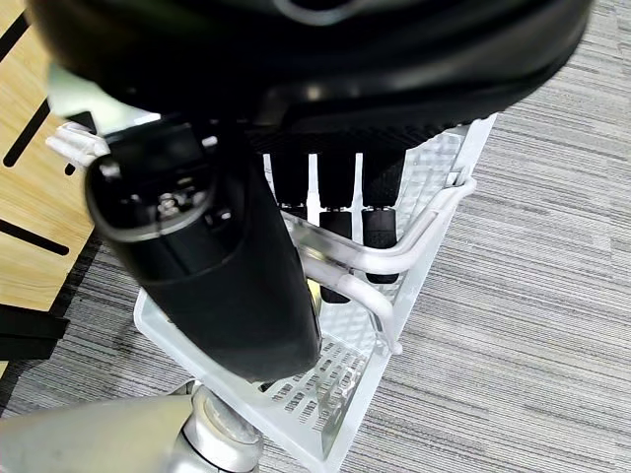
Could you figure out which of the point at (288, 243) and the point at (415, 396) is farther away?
point at (415, 396)
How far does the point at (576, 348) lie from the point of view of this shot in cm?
58.5
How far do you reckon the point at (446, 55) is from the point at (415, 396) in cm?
63.7
